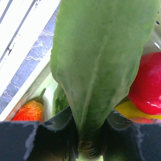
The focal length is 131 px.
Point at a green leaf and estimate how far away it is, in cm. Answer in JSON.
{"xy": [96, 60], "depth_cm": 5.9}
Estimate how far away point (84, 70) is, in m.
0.062
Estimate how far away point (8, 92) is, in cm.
20.5
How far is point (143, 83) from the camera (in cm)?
14.0
